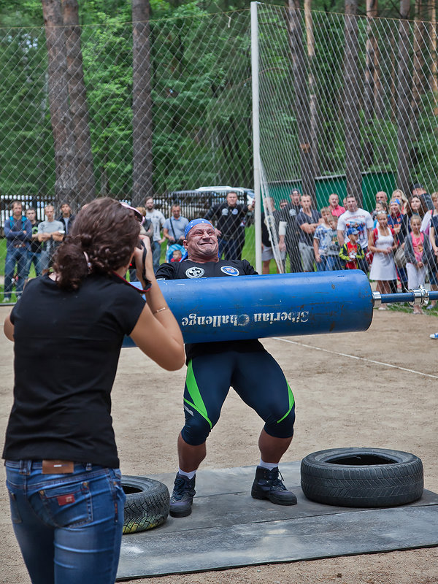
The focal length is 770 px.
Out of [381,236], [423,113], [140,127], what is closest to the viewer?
[381,236]

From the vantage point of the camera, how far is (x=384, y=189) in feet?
60.4

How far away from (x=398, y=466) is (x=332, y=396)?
2809 mm

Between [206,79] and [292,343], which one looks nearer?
[292,343]

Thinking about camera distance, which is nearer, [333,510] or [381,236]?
[333,510]

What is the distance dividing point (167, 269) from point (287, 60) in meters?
9.78

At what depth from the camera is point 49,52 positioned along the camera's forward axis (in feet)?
52.7

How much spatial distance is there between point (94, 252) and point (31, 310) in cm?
23

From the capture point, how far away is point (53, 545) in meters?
2.08

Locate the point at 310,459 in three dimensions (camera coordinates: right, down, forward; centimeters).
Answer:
(52, 94, 432)

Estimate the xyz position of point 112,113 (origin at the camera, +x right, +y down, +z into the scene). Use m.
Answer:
(-3.38, -5.64, 24.23)

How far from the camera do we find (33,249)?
47.6 ft

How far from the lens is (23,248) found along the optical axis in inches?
562

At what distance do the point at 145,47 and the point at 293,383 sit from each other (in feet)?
40.3

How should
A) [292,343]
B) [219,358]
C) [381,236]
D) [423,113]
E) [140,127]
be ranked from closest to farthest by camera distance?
[219,358] → [292,343] → [381,236] → [140,127] → [423,113]

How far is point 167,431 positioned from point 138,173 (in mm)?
12389

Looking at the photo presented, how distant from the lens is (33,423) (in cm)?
198

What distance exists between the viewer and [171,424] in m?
6.07

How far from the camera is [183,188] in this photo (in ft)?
86.4

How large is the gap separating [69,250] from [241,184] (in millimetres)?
20074

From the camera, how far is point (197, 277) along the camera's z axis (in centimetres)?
420

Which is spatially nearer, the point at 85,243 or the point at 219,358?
the point at 85,243

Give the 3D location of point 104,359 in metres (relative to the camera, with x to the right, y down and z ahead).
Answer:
(-0.31, 0.18, 2.04)
